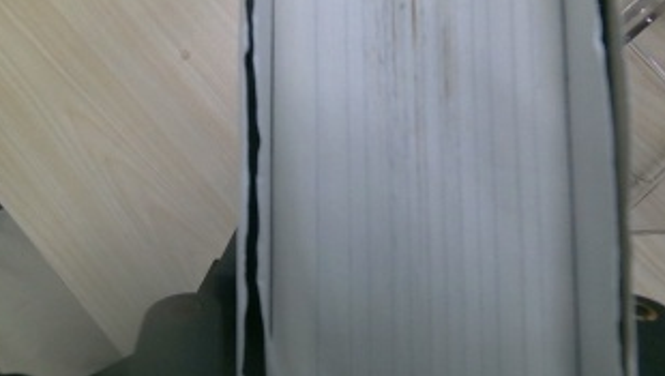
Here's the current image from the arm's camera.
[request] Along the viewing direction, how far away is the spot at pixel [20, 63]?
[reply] 31.0 cm
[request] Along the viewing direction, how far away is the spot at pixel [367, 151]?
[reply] 6.4 cm
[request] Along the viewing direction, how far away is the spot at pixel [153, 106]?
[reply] 30.0 cm
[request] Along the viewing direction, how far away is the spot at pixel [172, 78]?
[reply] 30.2 cm
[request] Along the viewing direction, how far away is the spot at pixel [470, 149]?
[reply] 6.3 cm
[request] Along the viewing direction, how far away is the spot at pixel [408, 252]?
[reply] 6.3 cm
